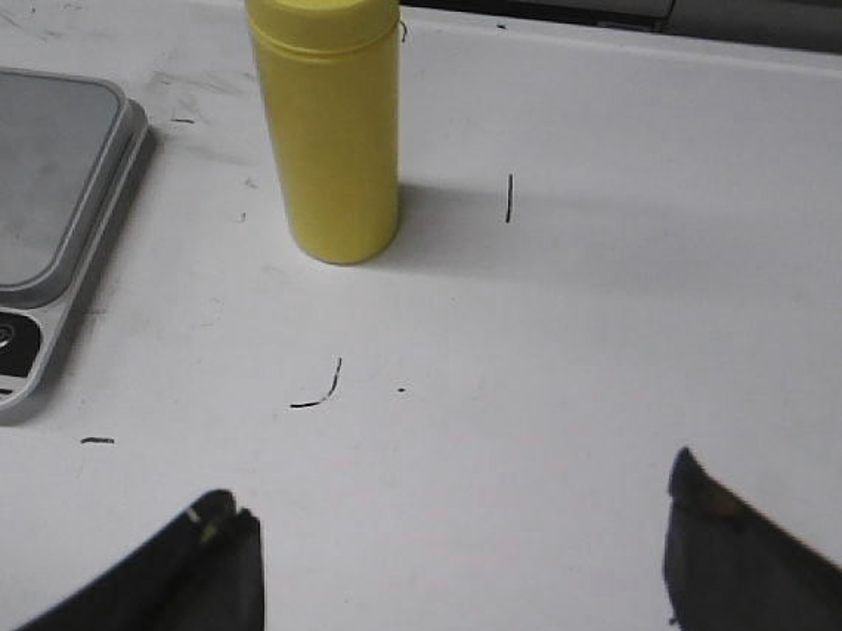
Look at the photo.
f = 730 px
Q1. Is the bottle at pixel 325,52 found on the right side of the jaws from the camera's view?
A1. Nope

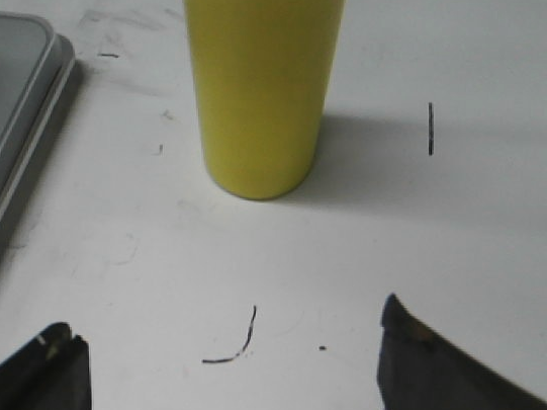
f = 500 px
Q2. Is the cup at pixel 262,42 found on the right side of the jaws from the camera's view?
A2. Yep

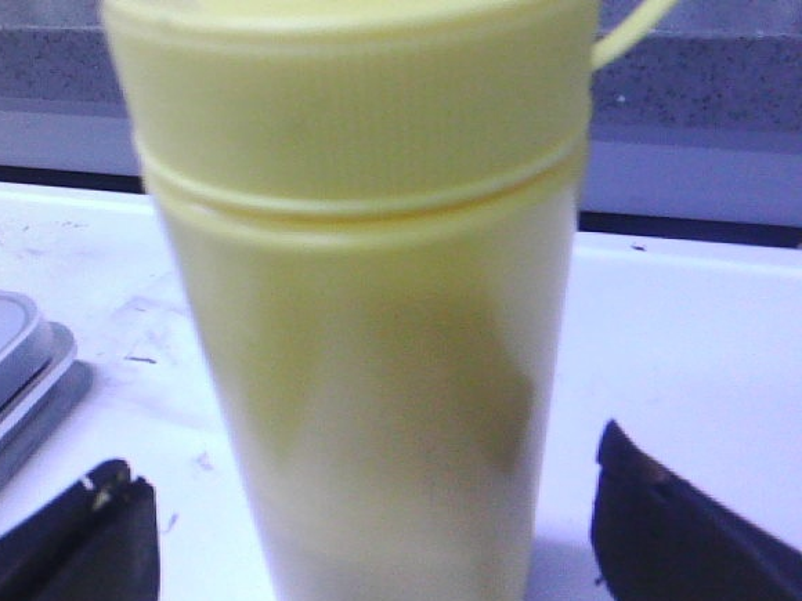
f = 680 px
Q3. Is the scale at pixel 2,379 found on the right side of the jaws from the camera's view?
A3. Nope

